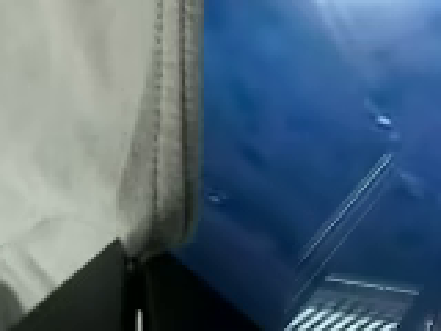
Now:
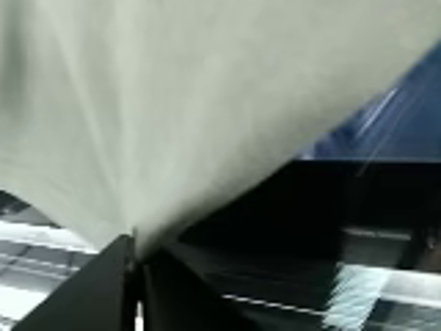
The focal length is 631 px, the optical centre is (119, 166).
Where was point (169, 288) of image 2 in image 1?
on the gripper
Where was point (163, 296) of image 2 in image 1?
on the gripper
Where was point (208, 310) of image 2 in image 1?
on the gripper
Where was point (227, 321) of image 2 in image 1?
on the gripper
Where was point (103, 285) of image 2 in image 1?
on the gripper
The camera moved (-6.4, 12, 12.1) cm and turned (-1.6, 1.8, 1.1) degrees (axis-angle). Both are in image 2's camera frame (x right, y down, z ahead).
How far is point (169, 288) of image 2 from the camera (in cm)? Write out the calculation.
Match in image 1: it moves with the camera, so can't triangulate
Estimated depth: about 12.7 cm
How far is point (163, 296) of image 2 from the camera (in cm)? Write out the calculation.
Match in image 1: it moves with the camera, so can't triangulate
Estimated depth: about 12.4 cm
